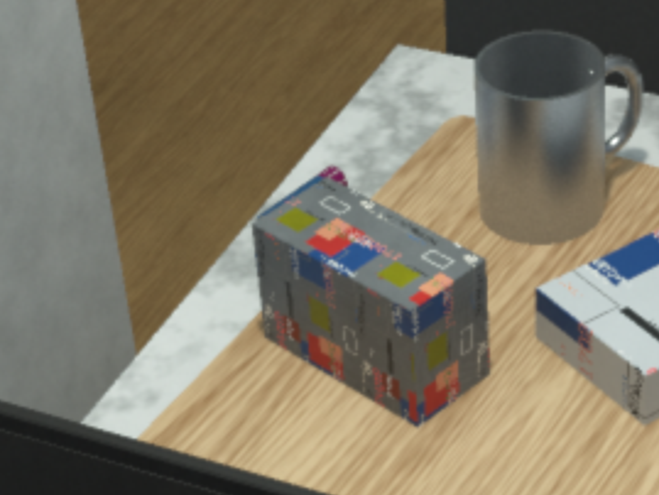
(1) Camera-to-point at (606, 30) range?
Solution: 5.0 ft
(2) I want to know how far the point at (91, 491) is from the camera.
Solution: 2.9 ft
(3) What's the depth to the mug at (547, 138)?
Solution: 4.1 ft
(4) Determine whether the point at (591, 111) is positioned at a distance of less than 2 ft from the camera. (yes/no)
Solution: no
(5) distance from the mug at (547, 138) to the point at (552, 327)?
Solution: 0.4 ft
(6) From the viewpoint of this shot, is the point at (606, 275) under 1.8 ft away? (yes/no)
Solution: no
(7) Please report the distance between the lens and the point at (554, 309).
Solution: 3.9 ft
